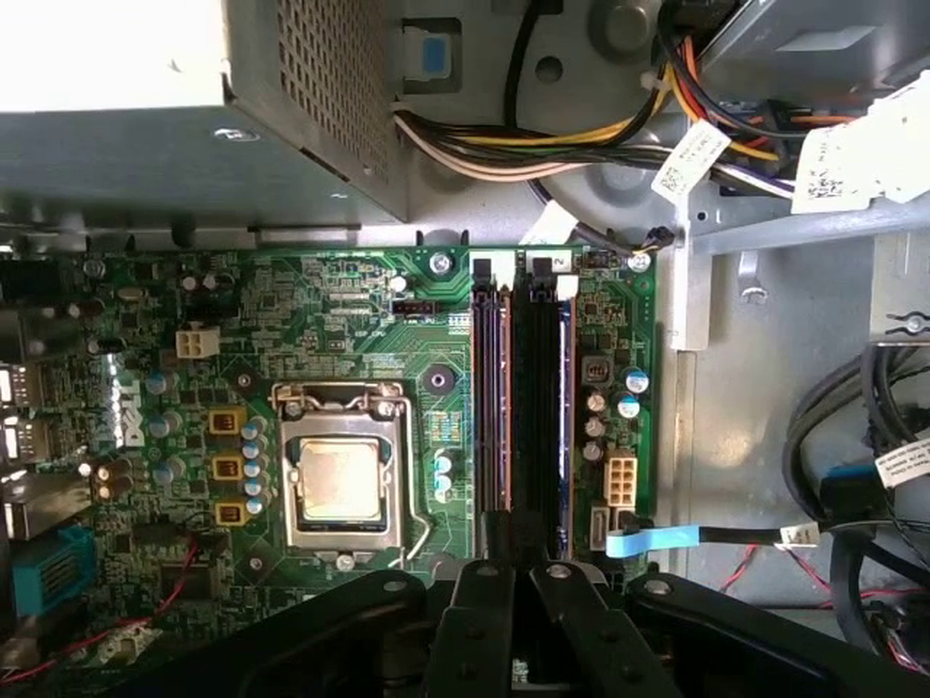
The green motherboard at (221,352) is at a depth of 0.220 meters.
Seen from the camera, the silver square processor at (340,468) lies at a depth of 0.218 meters.
For the silver square processor at (340,468), the width is 0.031 meters.
